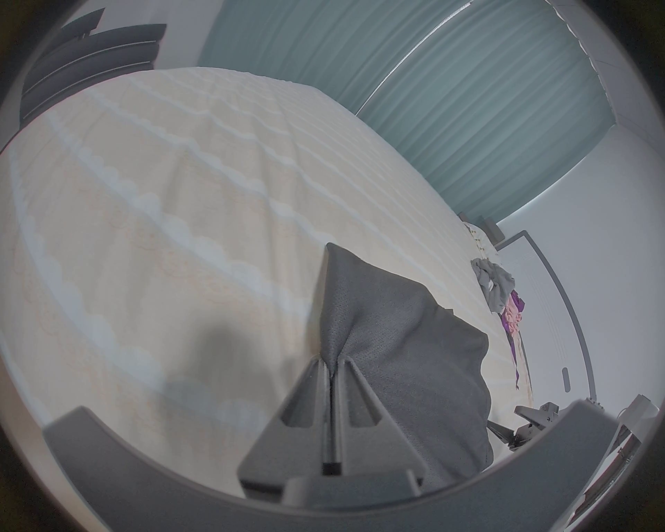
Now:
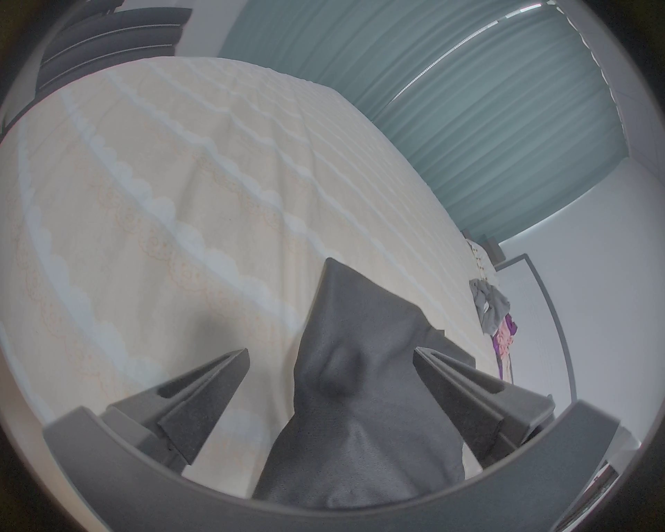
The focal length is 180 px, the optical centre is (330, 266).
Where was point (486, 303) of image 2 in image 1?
[491, 282]
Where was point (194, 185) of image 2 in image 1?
[179, 180]
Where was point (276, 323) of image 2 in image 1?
[269, 306]
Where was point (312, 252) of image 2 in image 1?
[302, 234]
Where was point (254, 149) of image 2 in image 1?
[236, 144]
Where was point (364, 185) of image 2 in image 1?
[352, 172]
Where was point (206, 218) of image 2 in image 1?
[192, 209]
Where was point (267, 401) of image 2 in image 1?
[265, 389]
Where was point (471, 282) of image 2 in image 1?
[472, 262]
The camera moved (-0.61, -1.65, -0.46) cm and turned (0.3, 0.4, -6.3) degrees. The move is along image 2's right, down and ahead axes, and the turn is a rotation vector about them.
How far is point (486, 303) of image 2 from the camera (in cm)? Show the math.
Same point in image 1: (491, 282)
Lens distortion: too large to triangulate
Depth ~ 54.3 cm
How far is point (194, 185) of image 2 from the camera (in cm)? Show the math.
Same point in image 1: (179, 180)
Lens distortion: too large to triangulate
Depth ~ 10.9 cm
